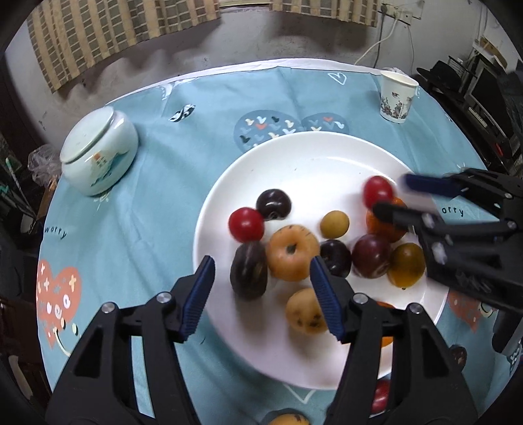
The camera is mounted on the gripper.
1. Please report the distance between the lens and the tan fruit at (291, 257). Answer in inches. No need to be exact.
6 inches
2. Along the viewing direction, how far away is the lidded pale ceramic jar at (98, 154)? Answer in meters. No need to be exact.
0.18 meters
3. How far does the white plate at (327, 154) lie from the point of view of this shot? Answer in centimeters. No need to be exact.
22 centimeters
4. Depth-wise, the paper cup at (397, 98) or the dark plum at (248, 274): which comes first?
The dark plum
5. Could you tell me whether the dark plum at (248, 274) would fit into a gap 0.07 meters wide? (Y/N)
Y
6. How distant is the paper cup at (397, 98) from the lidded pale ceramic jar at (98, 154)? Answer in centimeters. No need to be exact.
44 centimeters
